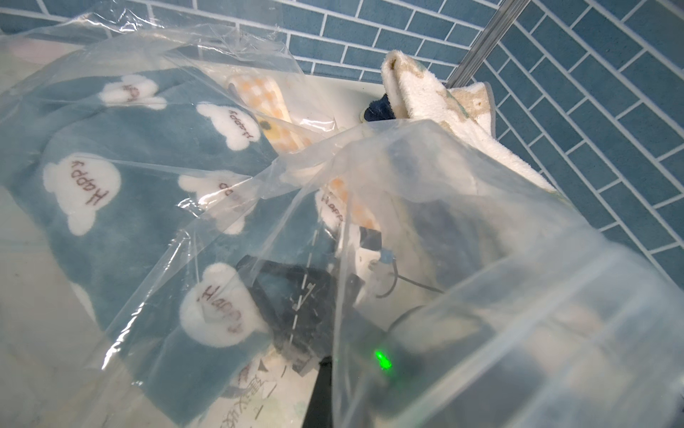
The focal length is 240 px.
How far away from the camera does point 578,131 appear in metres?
0.48

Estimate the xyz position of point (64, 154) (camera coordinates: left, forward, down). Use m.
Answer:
(0.189, 0.165, -0.044)

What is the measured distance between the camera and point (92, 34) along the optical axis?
0.33m

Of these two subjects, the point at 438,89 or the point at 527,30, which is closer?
the point at 438,89

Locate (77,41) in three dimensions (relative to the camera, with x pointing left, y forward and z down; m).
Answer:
(0.351, 0.324, -0.229)

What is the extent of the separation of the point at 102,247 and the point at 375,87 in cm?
53.9

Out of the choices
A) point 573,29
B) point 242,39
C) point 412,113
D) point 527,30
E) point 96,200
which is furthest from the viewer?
point 527,30

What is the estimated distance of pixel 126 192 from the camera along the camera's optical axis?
17.1 centimetres

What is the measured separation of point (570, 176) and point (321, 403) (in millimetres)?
676

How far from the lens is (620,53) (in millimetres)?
417

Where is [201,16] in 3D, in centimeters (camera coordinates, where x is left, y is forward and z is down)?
(20.7, 36.3, -29.2)

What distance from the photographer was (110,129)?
18.5 cm

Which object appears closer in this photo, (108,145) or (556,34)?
(108,145)

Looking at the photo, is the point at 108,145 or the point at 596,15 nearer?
the point at 108,145

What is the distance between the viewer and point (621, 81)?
0.42 meters

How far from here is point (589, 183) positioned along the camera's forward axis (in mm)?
482

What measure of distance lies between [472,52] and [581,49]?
0.682ft

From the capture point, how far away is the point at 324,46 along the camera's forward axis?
460mm

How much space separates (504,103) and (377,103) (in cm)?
40.6

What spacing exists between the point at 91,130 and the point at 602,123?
744 mm

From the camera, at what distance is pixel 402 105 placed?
0.33 meters

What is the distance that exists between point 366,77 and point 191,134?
460mm

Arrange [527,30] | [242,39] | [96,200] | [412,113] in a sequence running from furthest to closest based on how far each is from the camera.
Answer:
1. [527,30]
2. [242,39]
3. [412,113]
4. [96,200]
